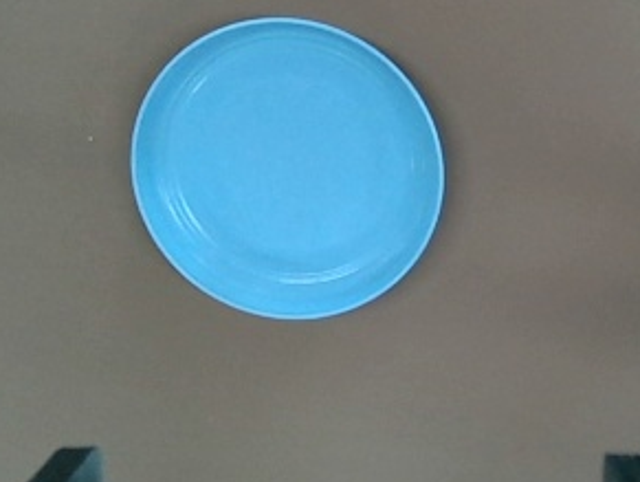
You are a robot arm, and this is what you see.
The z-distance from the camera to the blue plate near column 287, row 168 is 56 centimetres.
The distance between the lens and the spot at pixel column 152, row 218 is 57 centimetres.
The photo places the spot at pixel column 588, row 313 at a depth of 57 centimetres.
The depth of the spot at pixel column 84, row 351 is 63 centimetres.
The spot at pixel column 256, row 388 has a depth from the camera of 62 centimetres.
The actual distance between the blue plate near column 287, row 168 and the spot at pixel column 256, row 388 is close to 17 centimetres.
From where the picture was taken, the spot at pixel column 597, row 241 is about 55 centimetres away.
